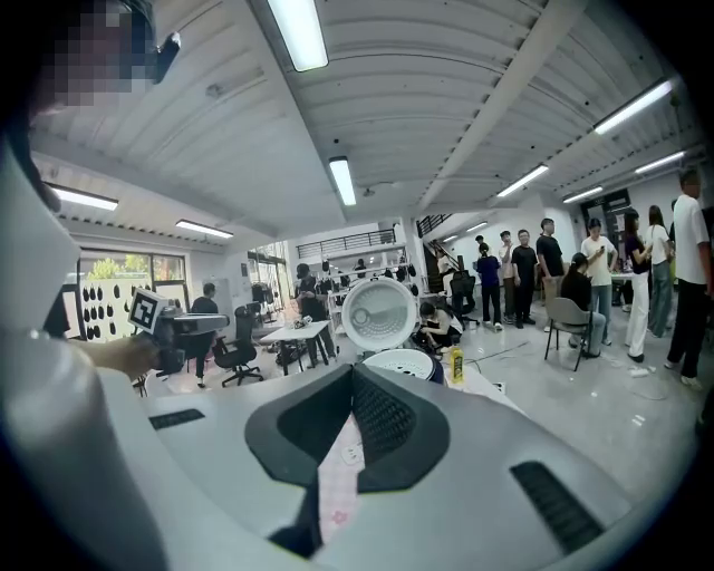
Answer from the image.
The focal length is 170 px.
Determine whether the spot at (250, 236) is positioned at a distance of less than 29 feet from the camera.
yes
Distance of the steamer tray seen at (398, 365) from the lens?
about 1.6 feet
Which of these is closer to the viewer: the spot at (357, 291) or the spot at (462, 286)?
the spot at (357, 291)
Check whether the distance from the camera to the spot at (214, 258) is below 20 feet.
yes
